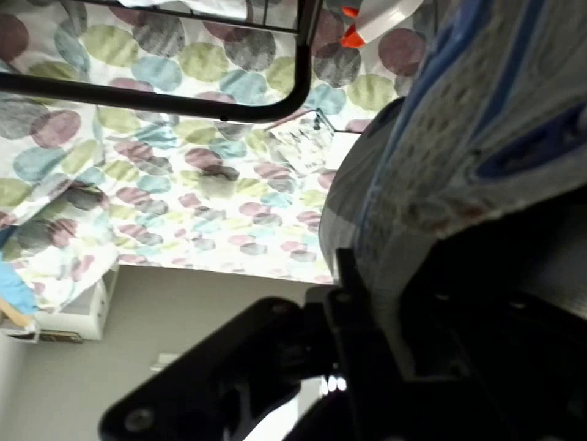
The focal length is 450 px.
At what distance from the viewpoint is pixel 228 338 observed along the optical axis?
0.108 meters

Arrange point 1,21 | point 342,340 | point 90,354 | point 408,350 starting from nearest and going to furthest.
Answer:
point 342,340
point 408,350
point 1,21
point 90,354

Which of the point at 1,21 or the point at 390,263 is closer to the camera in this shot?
the point at 390,263

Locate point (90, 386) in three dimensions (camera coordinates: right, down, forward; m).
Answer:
(-0.824, 0.673, 1.807)

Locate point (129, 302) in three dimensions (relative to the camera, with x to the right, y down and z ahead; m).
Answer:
(-0.729, 0.367, 1.986)

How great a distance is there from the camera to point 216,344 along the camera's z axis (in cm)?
10.5

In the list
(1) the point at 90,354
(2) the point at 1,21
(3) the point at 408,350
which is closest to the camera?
(3) the point at 408,350

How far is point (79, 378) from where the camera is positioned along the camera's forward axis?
71.37 inches

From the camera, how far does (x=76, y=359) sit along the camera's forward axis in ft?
6.048

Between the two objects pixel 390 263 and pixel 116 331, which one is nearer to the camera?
pixel 390 263

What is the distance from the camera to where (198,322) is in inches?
78.61

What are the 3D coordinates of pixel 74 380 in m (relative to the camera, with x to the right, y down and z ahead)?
(-0.889, 0.648, 1.807)

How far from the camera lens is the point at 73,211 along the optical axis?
1307 mm

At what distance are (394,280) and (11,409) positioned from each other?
2.078 m

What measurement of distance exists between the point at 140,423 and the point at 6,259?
1.392m

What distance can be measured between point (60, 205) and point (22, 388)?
3.050 feet

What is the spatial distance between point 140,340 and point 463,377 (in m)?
2.007

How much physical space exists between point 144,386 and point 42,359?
2070mm

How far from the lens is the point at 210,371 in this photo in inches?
3.74

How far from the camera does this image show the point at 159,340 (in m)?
1.932

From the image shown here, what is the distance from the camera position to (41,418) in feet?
5.674

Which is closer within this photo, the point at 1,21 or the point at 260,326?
the point at 260,326

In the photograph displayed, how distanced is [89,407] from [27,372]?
0.290m
